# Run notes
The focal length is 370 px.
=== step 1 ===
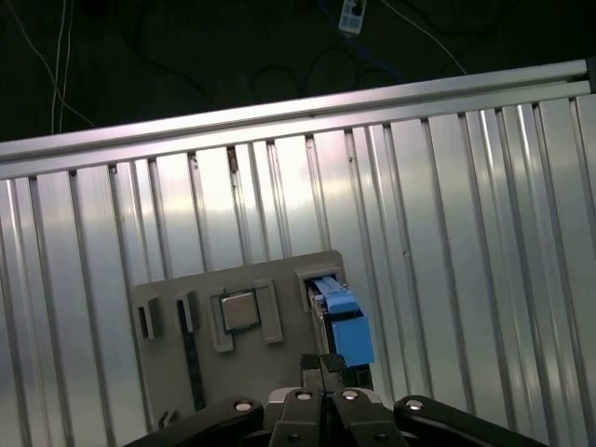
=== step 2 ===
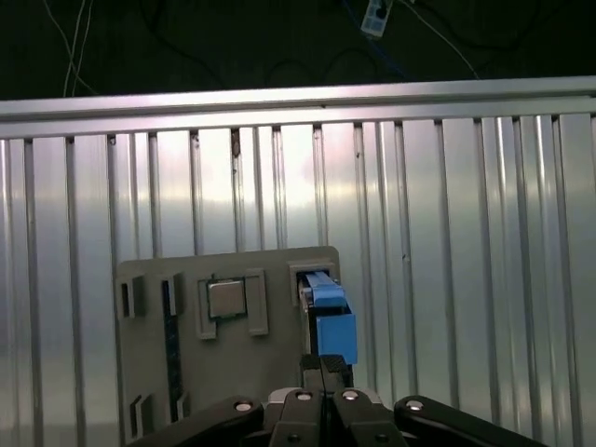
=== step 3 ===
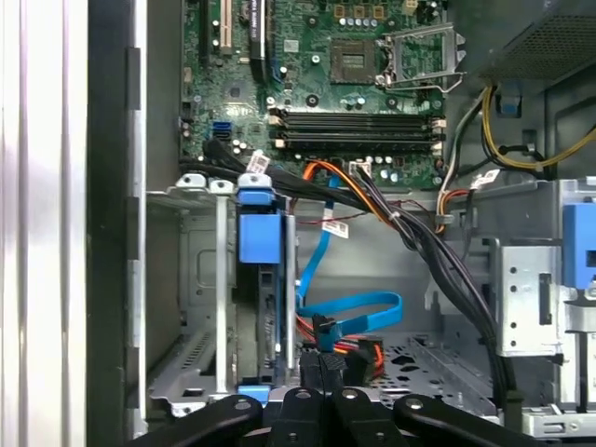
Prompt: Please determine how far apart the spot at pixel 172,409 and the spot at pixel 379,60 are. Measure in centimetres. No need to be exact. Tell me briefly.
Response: 33 centimeters

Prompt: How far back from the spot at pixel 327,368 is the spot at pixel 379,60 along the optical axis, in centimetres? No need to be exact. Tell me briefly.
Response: It's 20 centimeters deeper.

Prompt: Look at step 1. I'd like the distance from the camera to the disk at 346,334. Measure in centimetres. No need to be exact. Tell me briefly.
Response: It's roughly 21 centimeters from the lens.

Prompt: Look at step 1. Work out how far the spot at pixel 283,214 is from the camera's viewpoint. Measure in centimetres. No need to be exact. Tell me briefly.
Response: 37 centimeters or so.

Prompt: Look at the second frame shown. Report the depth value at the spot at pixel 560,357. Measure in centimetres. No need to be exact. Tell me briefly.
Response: Approximately 36 centimeters.

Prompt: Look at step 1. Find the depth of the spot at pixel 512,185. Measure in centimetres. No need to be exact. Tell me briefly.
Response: I'd estimate 38 centimeters.

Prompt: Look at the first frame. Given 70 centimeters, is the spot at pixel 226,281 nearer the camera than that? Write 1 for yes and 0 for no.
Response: 1

